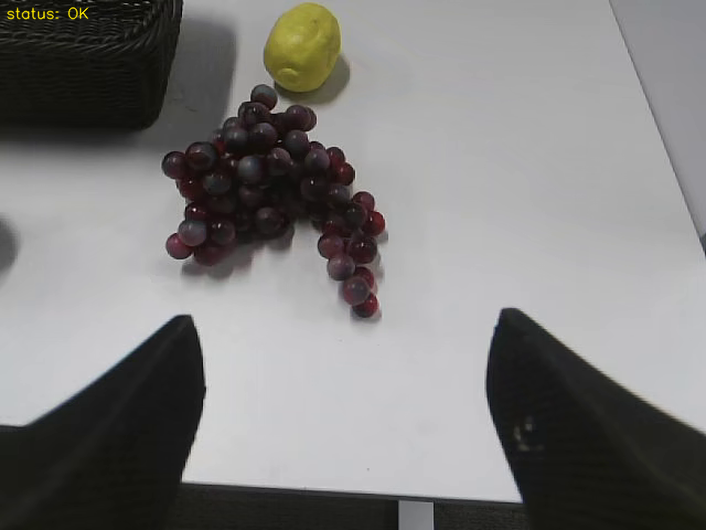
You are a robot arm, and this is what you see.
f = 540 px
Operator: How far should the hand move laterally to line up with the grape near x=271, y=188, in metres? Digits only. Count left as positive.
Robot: +0.054
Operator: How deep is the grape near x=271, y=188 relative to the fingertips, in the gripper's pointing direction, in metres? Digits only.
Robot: 0.290
